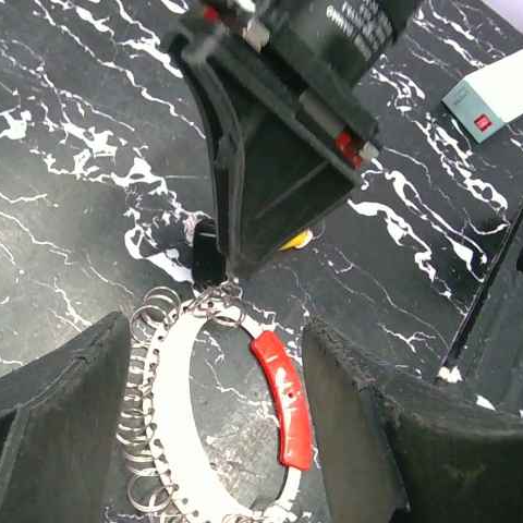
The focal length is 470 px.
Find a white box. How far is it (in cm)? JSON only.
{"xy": [497, 93], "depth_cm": 42.3}
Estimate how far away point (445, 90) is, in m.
0.454
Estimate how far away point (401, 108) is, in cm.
42.4
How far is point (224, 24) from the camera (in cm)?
17.5
